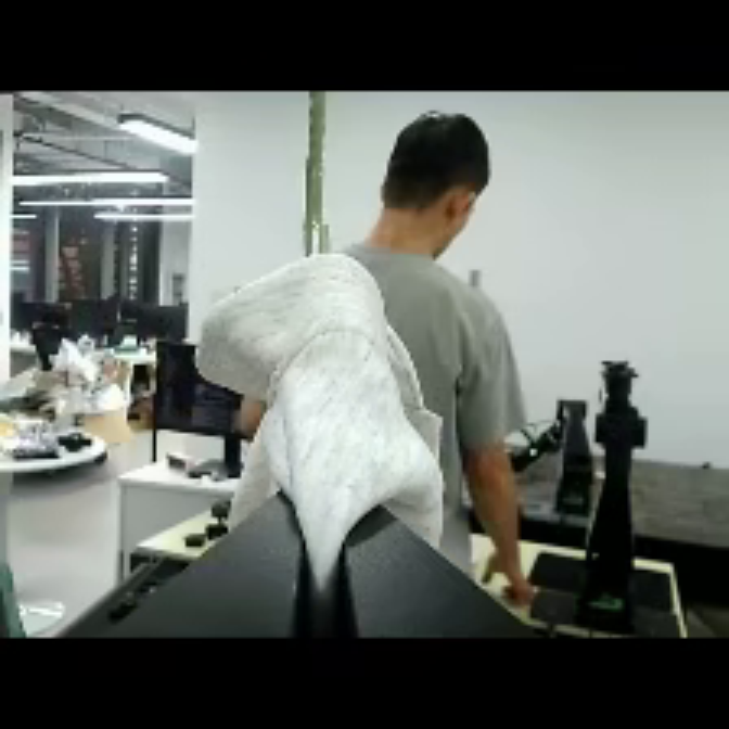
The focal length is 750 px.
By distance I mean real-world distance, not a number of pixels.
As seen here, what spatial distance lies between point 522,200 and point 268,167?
862 mm

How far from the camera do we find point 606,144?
228.2 cm

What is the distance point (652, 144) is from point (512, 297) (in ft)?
1.957

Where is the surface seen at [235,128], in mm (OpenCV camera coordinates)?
(-283, -966, 2614)

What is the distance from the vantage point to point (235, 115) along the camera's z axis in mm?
2613

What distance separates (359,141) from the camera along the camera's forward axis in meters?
2.385

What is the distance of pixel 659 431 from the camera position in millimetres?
2269

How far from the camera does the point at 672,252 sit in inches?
88.69

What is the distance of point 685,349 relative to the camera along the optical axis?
2251 mm

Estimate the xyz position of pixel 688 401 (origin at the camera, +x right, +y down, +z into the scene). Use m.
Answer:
(1.118, -0.006, 2.248)

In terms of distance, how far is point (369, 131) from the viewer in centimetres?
237.6

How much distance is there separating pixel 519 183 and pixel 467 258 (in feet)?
0.917

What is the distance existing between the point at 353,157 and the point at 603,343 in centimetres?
98.4

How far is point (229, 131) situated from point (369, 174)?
579 mm

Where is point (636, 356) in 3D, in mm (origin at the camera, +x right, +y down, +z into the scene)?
(980, -146, 2289)

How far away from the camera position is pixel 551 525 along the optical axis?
1560 mm

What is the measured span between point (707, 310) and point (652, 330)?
0.159m

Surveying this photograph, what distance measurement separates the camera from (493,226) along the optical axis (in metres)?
2.408
